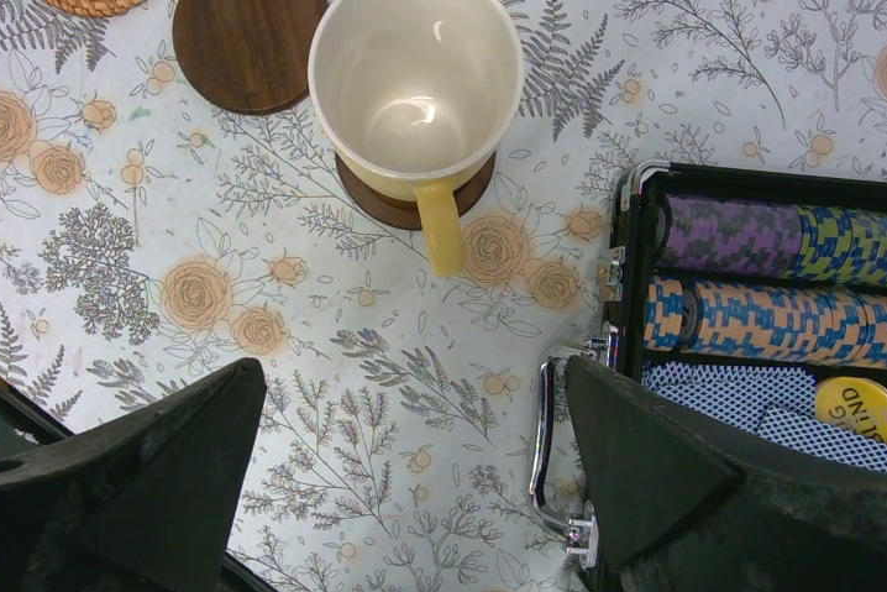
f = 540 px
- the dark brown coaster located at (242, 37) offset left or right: Left by 3.8 inches
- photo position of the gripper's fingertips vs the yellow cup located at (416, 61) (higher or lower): Lower
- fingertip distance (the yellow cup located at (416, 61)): 6.7 inches
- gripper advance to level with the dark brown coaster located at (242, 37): 8.8 inches
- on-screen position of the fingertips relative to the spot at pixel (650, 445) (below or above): Above
